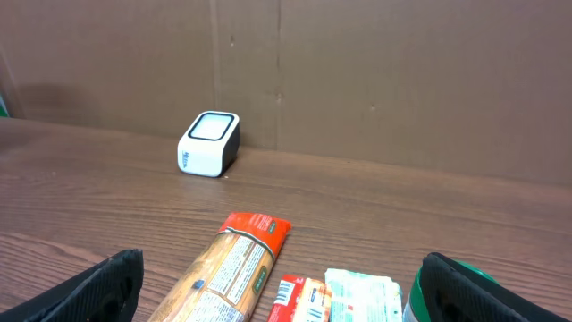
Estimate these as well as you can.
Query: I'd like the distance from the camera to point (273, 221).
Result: About 36.2 cm
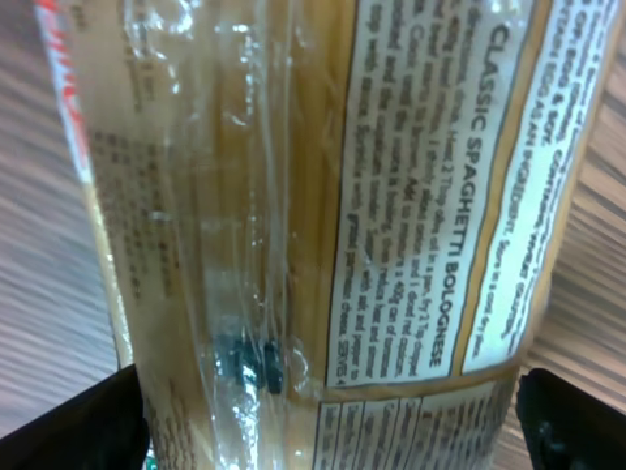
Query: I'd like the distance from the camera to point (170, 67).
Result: About 5.7 cm
